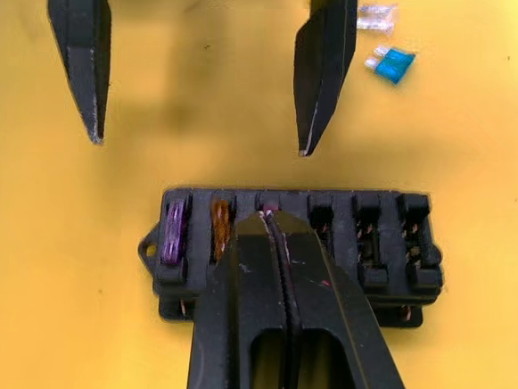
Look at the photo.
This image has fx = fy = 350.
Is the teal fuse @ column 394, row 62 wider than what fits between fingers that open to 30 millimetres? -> No
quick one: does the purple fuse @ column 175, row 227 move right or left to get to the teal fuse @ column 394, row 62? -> Right
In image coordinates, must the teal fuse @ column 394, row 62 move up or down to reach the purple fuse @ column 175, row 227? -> Down
